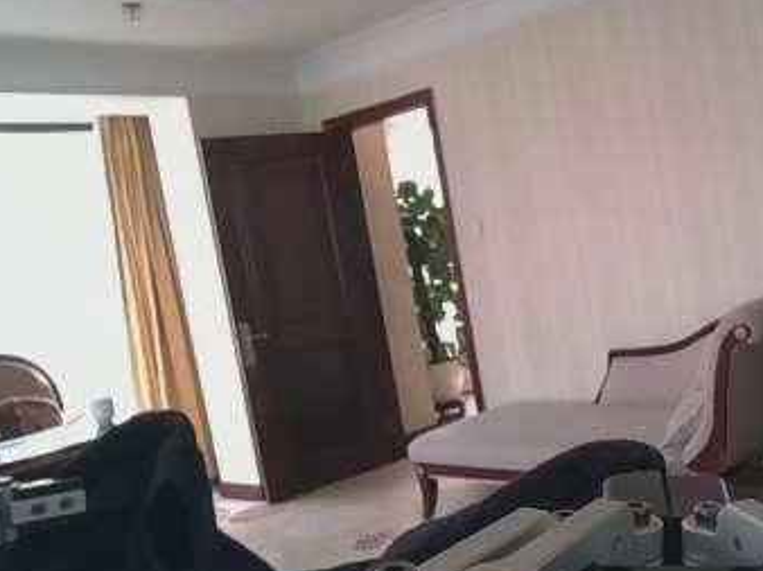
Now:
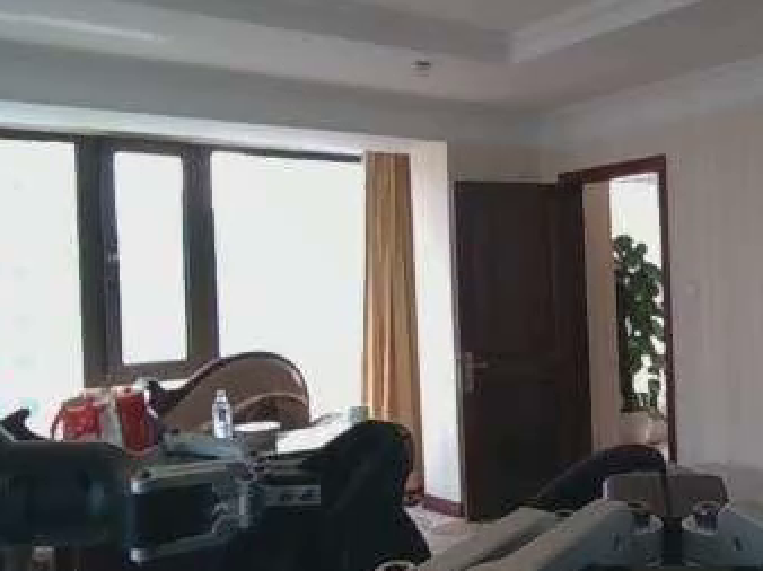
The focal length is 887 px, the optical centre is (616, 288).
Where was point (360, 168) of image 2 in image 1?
[92, 136]
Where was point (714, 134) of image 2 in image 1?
[478, 60]
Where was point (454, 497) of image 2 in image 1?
[252, 481]
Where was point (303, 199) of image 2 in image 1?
[25, 178]
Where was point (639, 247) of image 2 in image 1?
[426, 191]
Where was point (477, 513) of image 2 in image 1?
[279, 494]
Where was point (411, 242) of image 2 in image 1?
[165, 213]
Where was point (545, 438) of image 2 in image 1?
[345, 404]
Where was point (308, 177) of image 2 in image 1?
[27, 151]
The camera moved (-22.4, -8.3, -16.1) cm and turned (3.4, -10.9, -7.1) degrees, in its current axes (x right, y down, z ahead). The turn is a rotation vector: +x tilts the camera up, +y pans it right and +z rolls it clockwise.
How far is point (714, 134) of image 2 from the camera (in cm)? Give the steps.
In image 1: (478, 60)
Lens distortion: small
With the camera's turn undone = (478, 60) rotated by (-3.4, 10.9, 7.1) degrees = (673, 112)
Shift in x = 673 - 714 = -41 px
Pixels from centre = 673 - 616 = 57 px
Depth = (focal length * move right - pixels from centre * move ahead) / shift = (887 * (-22.4) - 57 * (-16.1)) / (-41) = (-19868.8 - (-917.7)) / (-41) = -18951.1 / (-41) = 462.2 cm
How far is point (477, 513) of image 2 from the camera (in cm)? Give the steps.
In image 1: (279, 494)
Lens distortion: small
With the camera's turn undone = (279, 494) rotated by (-3.4, 10.9, 7.1) degrees = (433, 506)
Shift in x = 433 - 477 = -44 px
Pixels from centre = 433 - 616 = -183 px
Depth = (focal length * move right - pixels from centre * move ahead) / shift = (887 * (-22.4) - (-183) * (-16.1)) / (-44) = (-19868.8 - 2946.3) / (-44) = -22815.1 / (-44) = 518.5 cm
